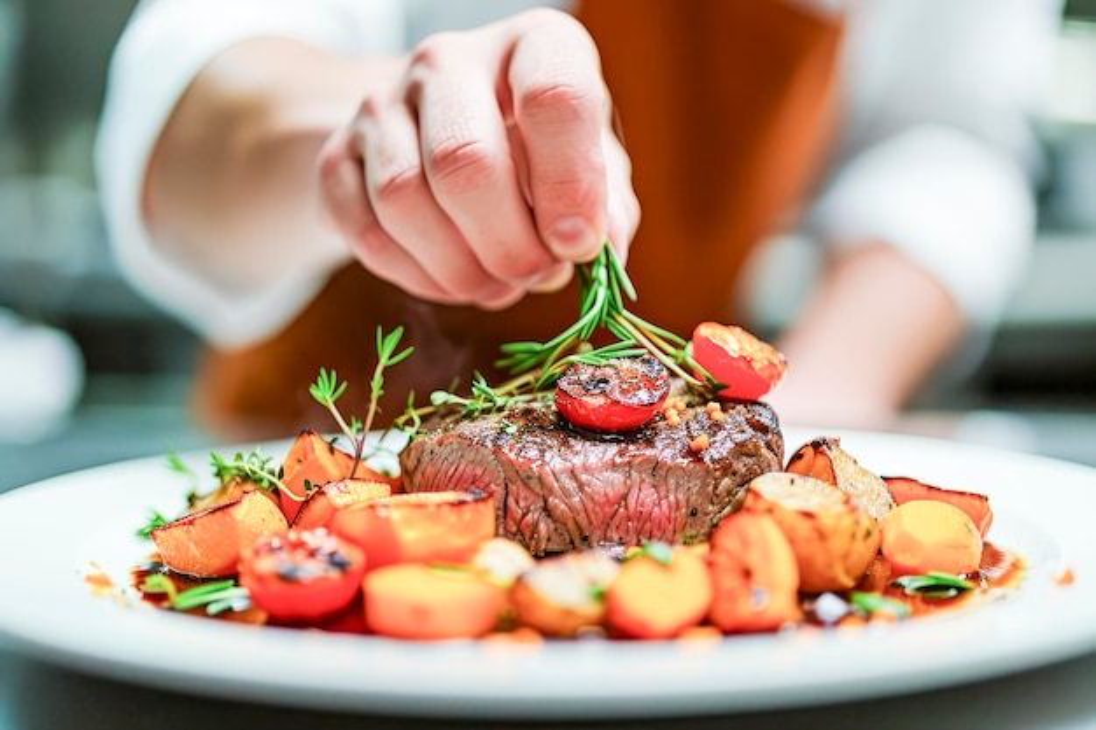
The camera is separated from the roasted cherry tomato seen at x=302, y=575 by 413 millimetres.
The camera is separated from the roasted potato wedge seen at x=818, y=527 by 437 millimetres.
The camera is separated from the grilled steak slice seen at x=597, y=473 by 494 millimetres.
